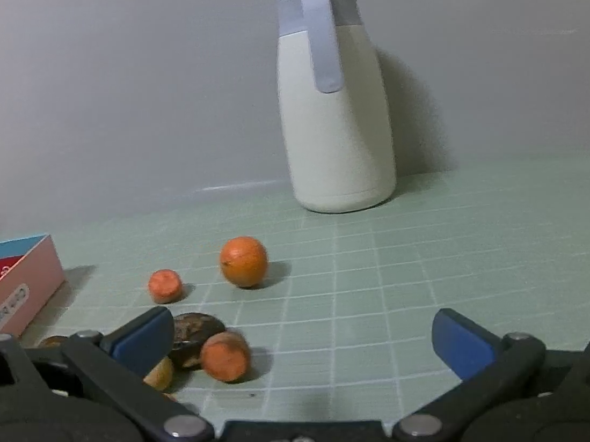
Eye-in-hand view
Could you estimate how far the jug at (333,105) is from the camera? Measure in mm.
414

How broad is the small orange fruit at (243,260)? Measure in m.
0.040

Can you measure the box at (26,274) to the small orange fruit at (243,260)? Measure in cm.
23.2

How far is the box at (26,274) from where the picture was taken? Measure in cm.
32.7

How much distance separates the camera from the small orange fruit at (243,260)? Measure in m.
0.320

